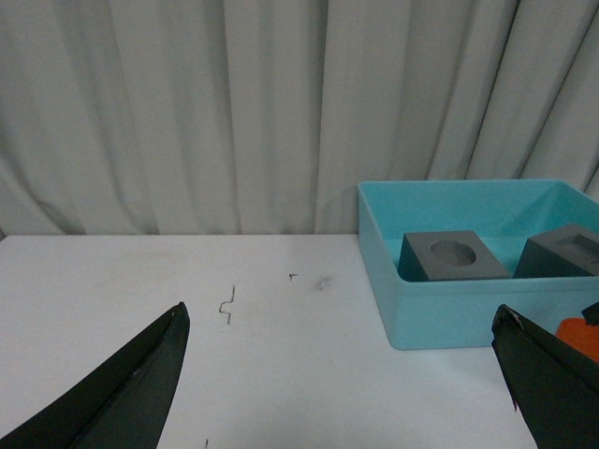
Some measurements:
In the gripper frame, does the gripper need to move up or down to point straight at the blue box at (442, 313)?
down
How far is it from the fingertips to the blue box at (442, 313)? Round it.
31 cm
